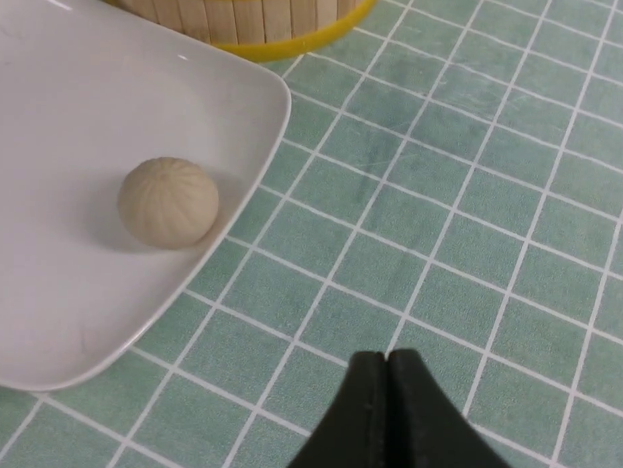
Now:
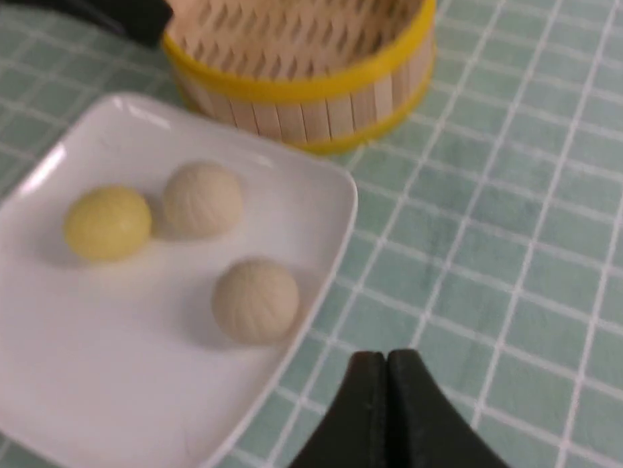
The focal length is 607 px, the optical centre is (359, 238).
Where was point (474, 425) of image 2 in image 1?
[398, 341]
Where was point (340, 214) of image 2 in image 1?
[271, 118]
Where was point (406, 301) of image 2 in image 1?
[337, 214]
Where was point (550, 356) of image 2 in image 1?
[481, 277]
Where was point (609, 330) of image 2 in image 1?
[541, 251]
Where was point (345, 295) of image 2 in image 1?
[271, 204]
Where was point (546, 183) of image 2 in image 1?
[493, 108]
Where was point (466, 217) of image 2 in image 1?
[407, 135]
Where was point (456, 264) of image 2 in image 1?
[392, 181]
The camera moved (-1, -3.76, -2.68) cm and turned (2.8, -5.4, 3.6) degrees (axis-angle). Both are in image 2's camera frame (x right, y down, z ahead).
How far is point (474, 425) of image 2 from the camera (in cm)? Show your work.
Same point in image 1: (398, 341)
Lens distortion: small
With the camera's turn undone = (398, 341) rotated by (-2.8, 5.4, -3.6) degrees = (464, 369)
Parallax in y = 369 - 425 = -56 px
Pixels from centre = 369 - 238 = 131 px
Depth = (focal length × move down - pixels from centre × move ahead) / parallax = (607 × (-3.76) - 131 × (-2.68)) / (-56) = (-2282.32 - (-351.08)) / (-56) = -1931.24 / (-56) = 34.5 cm
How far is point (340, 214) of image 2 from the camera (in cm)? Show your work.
Same point in image 1: (271, 118)
Lens distortion: small
With the camera's turn undone = (271, 118) rotated by (-2.8, 5.4, -3.6) degrees = (323, 153)
Parallax in y = 153 - 214 = -61 px
Pixels from centre = 153 - 238 = -85 px
Depth = (focal length × move down - pixels from centre × move ahead) / parallax = (607 × (-3.76) - (-85) × (-2.68)) / (-61) = (-2282.32 - 227.8) / (-61) = -2510.12 / (-61) = 41.1 cm
